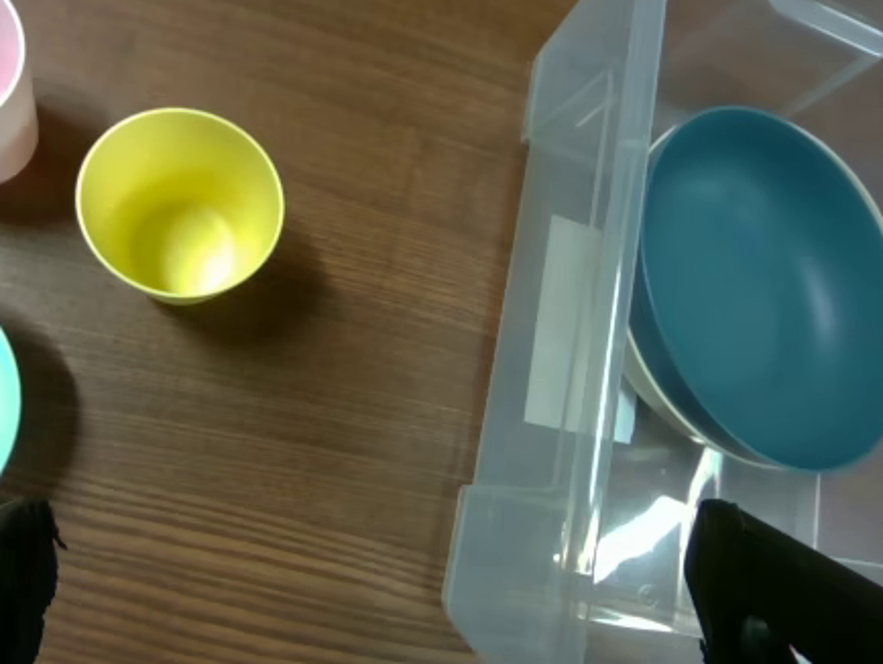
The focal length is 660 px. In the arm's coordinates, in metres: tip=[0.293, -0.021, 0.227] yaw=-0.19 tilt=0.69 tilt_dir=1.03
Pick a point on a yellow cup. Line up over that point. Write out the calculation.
Yellow cup: pixel (178, 186)
Where the gripper would land: (238, 456)
Error right in the picture: about -0.036 m
Error up in the picture: about 0.125 m
Picture right, in the arm's axes = (cos(yaw), sin(yaw)) = (cos(-0.19), sin(-0.19)) = (0.982, -0.189)
Picture up, in the arm's axes = (-sin(yaw), cos(yaw)) = (0.189, 0.982)
Move = error right * picture right + error up * picture up = -0.036 * (0.982, -0.189) + 0.125 * (0.189, 0.982) = (-0.012, 0.130) m
New position = tip + move = (0.293, -0.021) + (-0.012, 0.130) = (0.281, 0.109) m
Distance to move = sqrt((-0.012)^2 + 0.130^2) = 0.131 m
Lined up to begin with (within 0.02 m)? 0.131 >= 0.02, so no
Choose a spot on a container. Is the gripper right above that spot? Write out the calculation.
Container: pixel (810, 25)
Where the gripper would land: (238, 456)
Error right in the picture: about 0.243 m
Error up in the picture: about 0.201 m
Picture right, in the arm's axes = (cos(yaw), sin(yaw)) = (cos(-0.19), sin(-0.19)) = (0.982, -0.189)
Picture up, in the arm's axes = (-sin(yaw), cos(yaw)) = (0.189, 0.982)
Move = error right * picture right + error up * picture up = 0.243 * (0.982, -0.189) + 0.201 * (0.189, 0.982) = (0.277, 0.151) m
New position = tip + move = (0.293, -0.021) + (0.277, 0.151) = (0.570, 0.130) m
Distance to move = sqrt(0.277^2 + 0.151^2) = 0.315 m
Lined up (within 0.02 m)? 0.315 >= 0.02, so no
